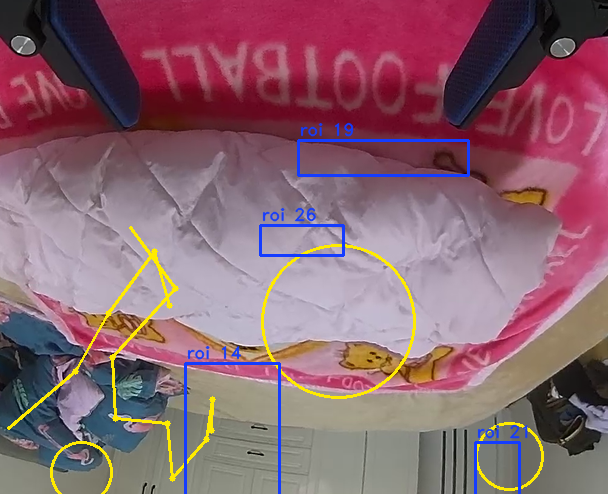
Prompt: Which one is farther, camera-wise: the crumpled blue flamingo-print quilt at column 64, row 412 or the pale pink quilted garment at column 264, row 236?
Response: The crumpled blue flamingo-print quilt

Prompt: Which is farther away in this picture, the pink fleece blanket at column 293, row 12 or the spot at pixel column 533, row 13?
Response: The pink fleece blanket at column 293, row 12

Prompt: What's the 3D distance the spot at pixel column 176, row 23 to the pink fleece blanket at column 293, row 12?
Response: 0.084 meters

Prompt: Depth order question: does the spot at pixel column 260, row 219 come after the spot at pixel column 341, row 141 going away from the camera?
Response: No

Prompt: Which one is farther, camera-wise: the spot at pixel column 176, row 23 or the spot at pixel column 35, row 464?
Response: The spot at pixel column 35, row 464

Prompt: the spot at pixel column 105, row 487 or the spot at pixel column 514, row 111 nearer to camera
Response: The spot at pixel column 514, row 111

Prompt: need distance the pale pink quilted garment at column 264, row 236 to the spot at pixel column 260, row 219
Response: 0.012 meters

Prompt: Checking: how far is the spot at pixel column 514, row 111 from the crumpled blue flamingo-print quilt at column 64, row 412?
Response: 1.437 meters

